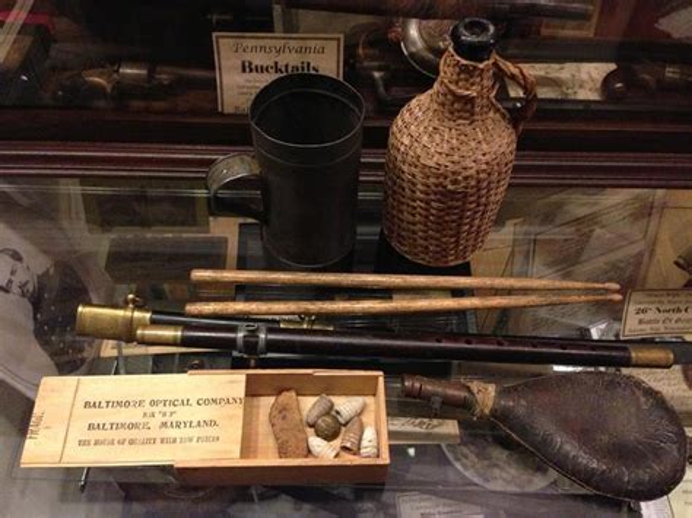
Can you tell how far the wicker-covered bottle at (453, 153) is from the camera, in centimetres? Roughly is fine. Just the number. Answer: 103
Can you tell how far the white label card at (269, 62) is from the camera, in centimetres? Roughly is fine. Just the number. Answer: 116
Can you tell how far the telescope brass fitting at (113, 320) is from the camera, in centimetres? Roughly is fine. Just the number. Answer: 106
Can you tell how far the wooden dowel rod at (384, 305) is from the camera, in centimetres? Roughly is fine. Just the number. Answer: 109
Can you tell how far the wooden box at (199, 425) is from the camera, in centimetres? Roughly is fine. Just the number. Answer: 102
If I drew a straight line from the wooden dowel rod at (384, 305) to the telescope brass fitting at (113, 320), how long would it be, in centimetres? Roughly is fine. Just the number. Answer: 25
